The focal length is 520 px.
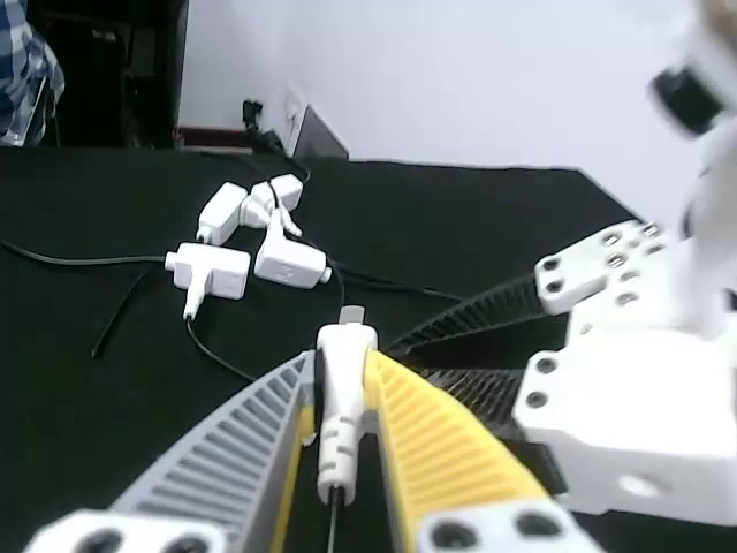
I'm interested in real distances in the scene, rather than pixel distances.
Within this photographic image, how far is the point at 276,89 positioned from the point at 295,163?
111.2 centimetres

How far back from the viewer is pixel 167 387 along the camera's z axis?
1.022 feet

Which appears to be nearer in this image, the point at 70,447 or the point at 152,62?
the point at 70,447

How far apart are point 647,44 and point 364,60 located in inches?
25.40

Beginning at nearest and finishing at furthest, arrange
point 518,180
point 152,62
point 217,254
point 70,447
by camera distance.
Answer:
point 70,447, point 217,254, point 518,180, point 152,62

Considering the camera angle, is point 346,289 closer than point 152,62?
Yes

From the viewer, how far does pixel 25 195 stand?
1.299 ft

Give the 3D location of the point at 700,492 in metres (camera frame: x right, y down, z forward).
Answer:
(0.075, 0.049, 0.114)

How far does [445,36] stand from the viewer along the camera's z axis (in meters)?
1.00

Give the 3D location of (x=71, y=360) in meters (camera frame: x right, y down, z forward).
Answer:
(-0.166, 0.052, 0.306)

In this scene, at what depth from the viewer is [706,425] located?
4.30 inches

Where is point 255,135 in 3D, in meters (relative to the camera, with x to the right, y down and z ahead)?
(-0.315, -0.419, 1.633)

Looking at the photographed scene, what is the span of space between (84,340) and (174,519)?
11.11 inches

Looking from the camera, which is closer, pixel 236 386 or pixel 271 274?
pixel 236 386

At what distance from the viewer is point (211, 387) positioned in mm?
320

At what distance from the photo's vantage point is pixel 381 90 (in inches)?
46.42

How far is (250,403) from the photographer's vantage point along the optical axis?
10.3 centimetres

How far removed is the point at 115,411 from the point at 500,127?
0.82 m

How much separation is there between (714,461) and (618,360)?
29 mm

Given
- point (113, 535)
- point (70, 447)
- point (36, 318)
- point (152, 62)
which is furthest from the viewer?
point (152, 62)

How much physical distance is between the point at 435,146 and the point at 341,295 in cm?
73.0

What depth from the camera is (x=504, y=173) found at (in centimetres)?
69.4

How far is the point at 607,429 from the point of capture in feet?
0.39
